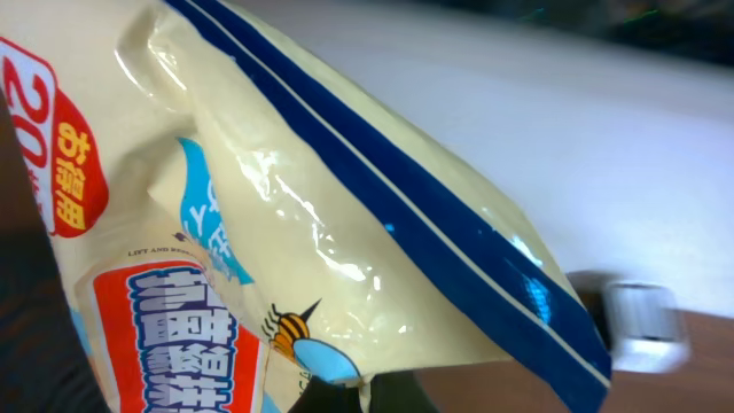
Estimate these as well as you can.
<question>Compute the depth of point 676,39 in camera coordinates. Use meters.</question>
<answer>Around 0.409 m.</answer>
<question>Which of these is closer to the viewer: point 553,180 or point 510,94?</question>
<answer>Point 510,94.</answer>
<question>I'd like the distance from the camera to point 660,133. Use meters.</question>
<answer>Around 0.443 m.</answer>
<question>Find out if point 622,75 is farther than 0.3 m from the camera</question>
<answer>Yes.</answer>
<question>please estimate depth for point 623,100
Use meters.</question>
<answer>Around 0.418 m.</answer>
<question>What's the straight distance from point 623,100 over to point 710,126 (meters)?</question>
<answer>Around 0.113 m.</answer>
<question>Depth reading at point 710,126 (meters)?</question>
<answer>Around 0.429 m.</answer>
